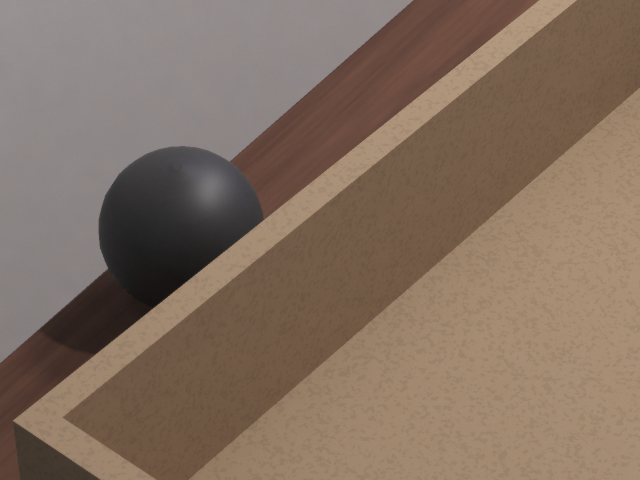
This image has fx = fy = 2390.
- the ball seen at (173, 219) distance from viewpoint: 31 in
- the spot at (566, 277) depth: 33 in
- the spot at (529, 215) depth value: 34 in
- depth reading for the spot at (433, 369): 32 in
